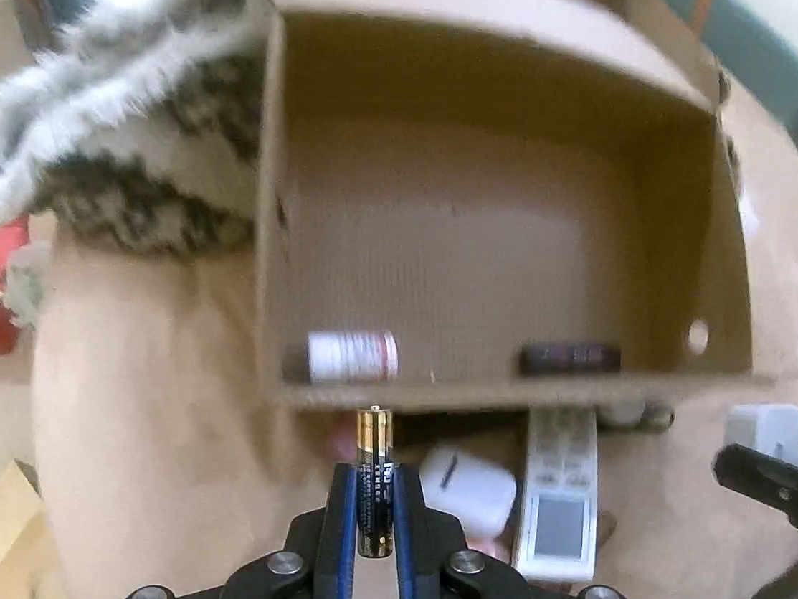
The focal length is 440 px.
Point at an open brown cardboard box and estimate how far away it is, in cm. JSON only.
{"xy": [272, 217], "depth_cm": 16.7}
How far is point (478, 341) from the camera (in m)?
0.271
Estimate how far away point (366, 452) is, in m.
0.118
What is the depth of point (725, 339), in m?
0.220
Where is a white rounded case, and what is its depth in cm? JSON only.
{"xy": [469, 483], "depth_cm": 22.2}
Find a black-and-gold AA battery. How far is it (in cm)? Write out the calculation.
Location: (373, 483)
Edge pixels: (375, 406), (376, 558)
Size in the image = √((376 - 375)² + (558 - 406)²) = 152 px
Actual size ≈ 4.2 cm
Depth = focal length · actual size / size in the image = 440 · 4.2 / 152 = 12.2 cm
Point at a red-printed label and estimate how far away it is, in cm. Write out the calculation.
Location: (354, 357)
Edge pixels: (305, 358), (397, 358)
Size in the image = 397 - 305 = 92 px
Actual size ≈ 5.0 cm
Depth = focal length · actual size / size in the image = 440 · 5.0 / 92 = 23.9 cm
